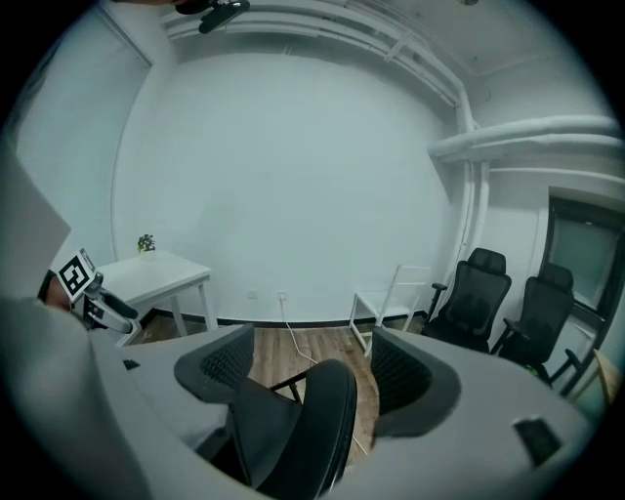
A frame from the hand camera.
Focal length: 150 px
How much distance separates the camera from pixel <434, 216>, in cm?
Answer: 137.3 cm
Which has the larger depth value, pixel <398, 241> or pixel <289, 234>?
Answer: Pixel <398, 241>
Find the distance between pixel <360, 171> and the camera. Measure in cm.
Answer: 110.3 cm
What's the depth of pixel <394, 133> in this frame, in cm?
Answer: 106.1 cm
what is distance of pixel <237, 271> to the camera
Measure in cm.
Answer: 111.8 cm
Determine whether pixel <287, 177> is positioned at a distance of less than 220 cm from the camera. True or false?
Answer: True
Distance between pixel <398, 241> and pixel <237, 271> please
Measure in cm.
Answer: 151.2 cm
